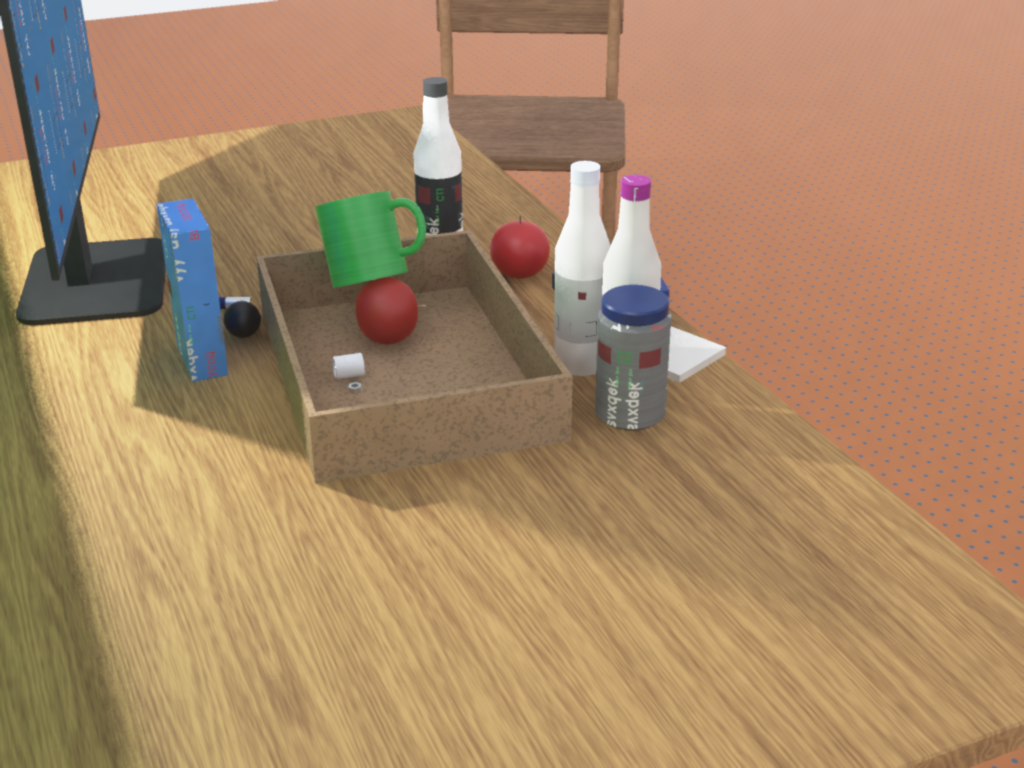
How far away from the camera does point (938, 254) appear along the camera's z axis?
3416mm

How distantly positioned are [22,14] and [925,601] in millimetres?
1014

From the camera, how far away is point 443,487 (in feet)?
4.167

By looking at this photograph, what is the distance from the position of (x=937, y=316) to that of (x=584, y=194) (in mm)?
1972

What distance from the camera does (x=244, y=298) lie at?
1.596 meters

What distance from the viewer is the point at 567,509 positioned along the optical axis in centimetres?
123.8

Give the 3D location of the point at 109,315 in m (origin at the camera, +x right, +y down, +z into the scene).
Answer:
(-0.478, -0.081, 1.577)

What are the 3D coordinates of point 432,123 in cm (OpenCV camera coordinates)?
(-9.8, -32.2, 163.9)

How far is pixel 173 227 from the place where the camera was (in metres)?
1.376

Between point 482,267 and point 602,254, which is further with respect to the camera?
point 482,267

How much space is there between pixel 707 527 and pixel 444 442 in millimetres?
269

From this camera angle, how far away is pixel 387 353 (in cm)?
149.8

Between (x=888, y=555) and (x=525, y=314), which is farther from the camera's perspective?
(x=525, y=314)

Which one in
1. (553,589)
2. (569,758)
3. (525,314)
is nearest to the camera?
(569,758)

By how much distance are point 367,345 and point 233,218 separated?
0.442m

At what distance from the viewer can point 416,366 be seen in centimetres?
147.1

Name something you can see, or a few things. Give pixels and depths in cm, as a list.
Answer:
- mug [366, 237]: 147.3 cm
- ball [242, 319]: 151.2 cm

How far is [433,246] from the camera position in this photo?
1.608 meters
